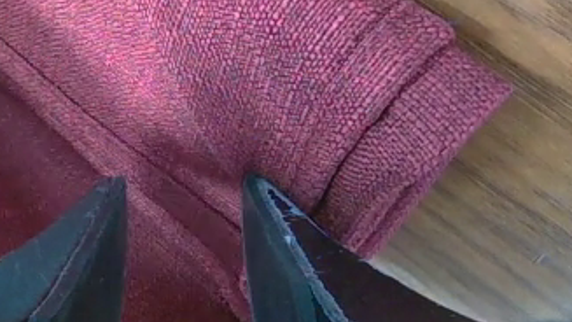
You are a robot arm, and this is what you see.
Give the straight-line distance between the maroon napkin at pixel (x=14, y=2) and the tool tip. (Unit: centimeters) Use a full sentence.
Right now, the maroon napkin is 6.1 cm from the gripper tips.

